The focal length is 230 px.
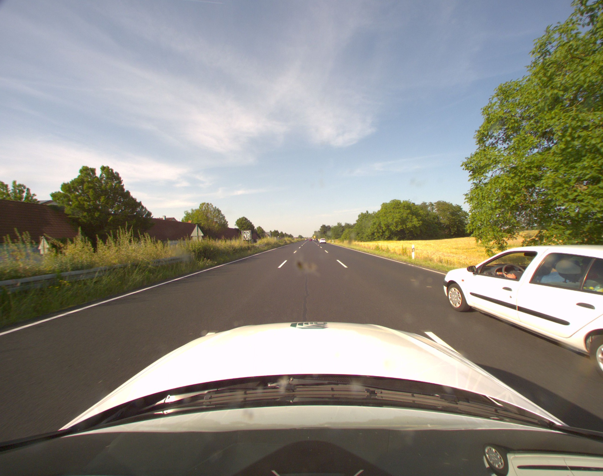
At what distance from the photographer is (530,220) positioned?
9.93 metres

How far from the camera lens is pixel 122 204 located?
91.5 ft

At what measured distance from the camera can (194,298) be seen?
19.2 feet

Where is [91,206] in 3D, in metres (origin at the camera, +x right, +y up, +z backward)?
(-24.49, 3.37, -25.79)

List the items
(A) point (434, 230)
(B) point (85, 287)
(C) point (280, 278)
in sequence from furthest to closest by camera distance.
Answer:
(A) point (434, 230)
(C) point (280, 278)
(B) point (85, 287)

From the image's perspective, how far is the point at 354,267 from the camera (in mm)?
11257

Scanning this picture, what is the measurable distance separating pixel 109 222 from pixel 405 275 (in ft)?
106

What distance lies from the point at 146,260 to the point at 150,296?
3.48 meters

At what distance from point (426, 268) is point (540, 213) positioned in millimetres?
4584

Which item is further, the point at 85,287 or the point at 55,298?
the point at 85,287

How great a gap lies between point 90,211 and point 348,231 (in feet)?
210

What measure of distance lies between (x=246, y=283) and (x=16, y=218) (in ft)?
93.9

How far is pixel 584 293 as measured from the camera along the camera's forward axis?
98.8 inches

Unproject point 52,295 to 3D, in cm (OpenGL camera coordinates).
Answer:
(-602, -139, -536)

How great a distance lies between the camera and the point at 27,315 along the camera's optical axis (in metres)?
4.70

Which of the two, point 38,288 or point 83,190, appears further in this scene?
point 83,190

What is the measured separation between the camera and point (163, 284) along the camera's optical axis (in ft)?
25.3

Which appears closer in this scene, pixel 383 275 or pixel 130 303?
pixel 130 303

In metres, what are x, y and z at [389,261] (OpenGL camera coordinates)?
(5.19, -1.53, -14.01)

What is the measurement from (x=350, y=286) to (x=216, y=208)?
58.8 m

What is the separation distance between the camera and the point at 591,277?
2.51 meters

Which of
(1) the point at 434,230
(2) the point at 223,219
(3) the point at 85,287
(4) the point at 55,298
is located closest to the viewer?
(4) the point at 55,298

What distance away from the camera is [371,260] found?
14.5 m
